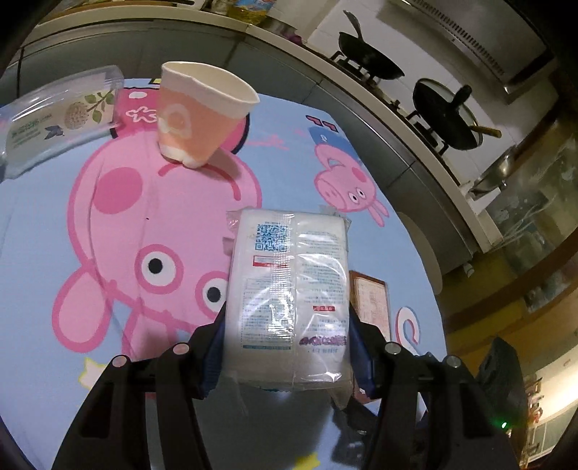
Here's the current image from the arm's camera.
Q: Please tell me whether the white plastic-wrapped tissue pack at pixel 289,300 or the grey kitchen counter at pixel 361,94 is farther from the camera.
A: the grey kitchen counter
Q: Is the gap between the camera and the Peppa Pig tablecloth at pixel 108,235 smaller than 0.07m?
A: no
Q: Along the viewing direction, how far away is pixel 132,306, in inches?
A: about 4.3in
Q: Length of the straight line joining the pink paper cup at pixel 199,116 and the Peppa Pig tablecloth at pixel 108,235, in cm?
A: about 10.8cm
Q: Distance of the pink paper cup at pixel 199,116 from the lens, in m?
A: about 0.135m
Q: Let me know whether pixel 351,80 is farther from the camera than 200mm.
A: yes
